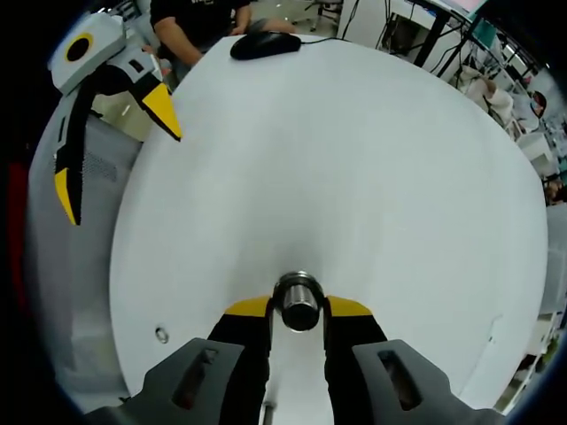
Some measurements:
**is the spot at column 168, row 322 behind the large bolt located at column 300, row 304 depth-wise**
yes

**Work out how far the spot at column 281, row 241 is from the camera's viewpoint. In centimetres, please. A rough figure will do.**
roughly 16 cm

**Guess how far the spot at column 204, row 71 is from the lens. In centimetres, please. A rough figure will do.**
roughly 21 cm

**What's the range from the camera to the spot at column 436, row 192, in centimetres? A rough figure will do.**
roughly 16 cm

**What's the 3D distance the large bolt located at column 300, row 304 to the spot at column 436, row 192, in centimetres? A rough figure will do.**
roughly 19 cm

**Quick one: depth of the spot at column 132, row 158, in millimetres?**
roughly 180 mm

